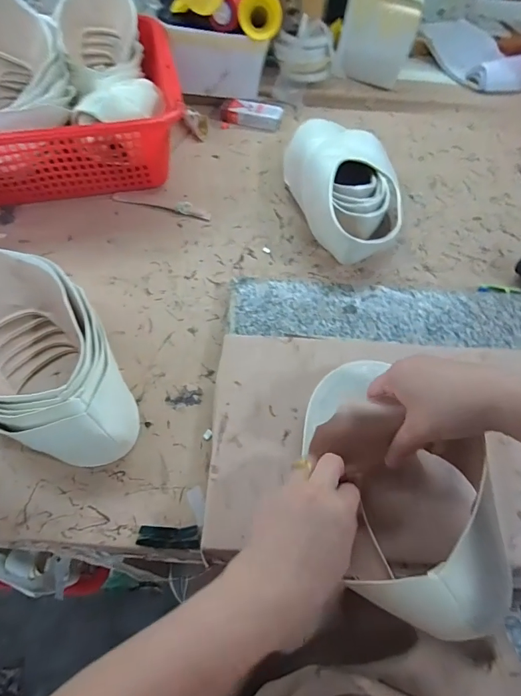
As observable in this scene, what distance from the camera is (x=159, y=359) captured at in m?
0.440

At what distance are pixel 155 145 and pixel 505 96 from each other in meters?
0.648

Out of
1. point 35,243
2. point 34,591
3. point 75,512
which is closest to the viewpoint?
point 75,512

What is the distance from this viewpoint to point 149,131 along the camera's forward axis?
1.632ft

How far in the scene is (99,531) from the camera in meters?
0.345

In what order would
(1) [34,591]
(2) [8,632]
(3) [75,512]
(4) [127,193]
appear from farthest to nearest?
(2) [8,632], (1) [34,591], (4) [127,193], (3) [75,512]

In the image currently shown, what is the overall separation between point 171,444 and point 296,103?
24.99 inches

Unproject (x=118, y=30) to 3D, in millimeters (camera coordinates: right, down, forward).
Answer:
(-216, -483, 598)

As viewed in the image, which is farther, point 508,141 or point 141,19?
point 508,141

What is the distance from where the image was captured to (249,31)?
0.605 metres

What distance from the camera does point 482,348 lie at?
440 millimetres

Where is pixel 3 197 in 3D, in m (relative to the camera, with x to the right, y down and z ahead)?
(-0.349, -0.204, 0.534)

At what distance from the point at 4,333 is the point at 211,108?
20.67 inches

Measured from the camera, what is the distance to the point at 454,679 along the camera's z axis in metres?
0.396

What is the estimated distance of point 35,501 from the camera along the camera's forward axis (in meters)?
0.356

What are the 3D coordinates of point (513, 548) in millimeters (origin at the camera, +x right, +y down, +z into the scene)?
(215, 170, 334)

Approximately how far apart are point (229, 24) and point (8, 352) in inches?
22.80

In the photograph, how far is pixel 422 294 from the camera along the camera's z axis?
1.577 ft

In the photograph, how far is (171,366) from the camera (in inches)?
17.12

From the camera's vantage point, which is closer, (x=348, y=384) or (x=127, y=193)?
(x=348, y=384)

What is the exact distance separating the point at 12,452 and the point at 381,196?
50.2 centimetres

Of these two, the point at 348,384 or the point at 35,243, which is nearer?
the point at 348,384

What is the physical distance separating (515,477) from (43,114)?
0.663 metres
